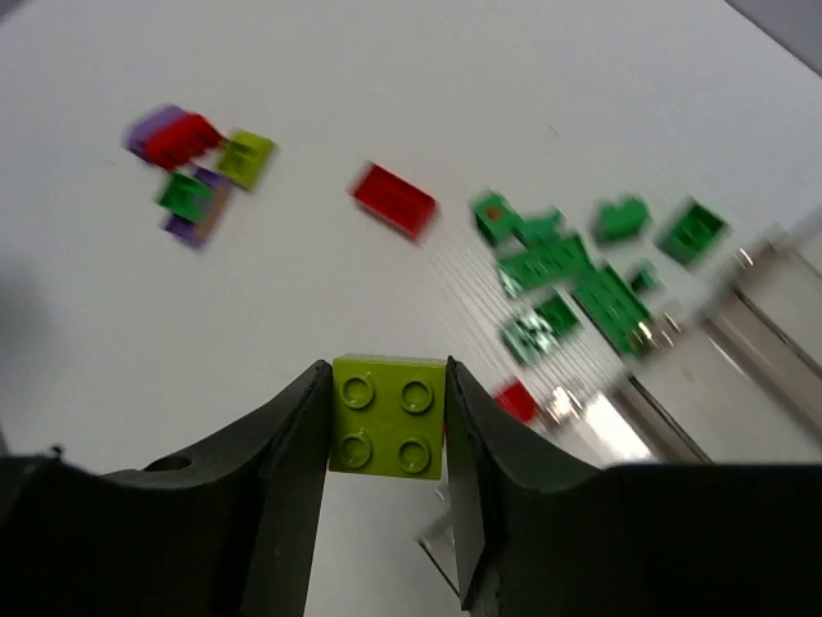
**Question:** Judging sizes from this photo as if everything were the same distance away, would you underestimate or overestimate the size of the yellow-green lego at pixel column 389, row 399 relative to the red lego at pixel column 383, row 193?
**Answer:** Overestimate.

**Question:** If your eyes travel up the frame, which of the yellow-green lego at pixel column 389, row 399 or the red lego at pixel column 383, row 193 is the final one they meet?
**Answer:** The red lego.

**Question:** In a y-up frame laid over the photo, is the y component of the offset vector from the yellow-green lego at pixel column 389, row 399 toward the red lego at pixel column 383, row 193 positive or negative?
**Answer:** Positive.

